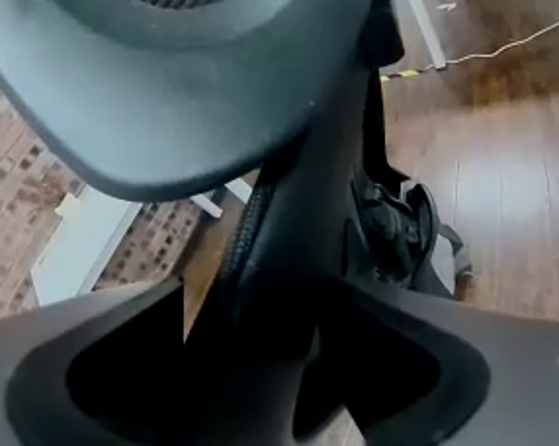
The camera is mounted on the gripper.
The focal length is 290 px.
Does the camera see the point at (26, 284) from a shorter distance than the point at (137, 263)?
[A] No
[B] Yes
B
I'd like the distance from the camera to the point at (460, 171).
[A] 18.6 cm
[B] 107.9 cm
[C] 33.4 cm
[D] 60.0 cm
B
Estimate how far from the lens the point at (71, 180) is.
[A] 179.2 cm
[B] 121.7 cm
B
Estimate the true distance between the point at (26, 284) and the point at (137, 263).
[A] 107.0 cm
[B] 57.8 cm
B
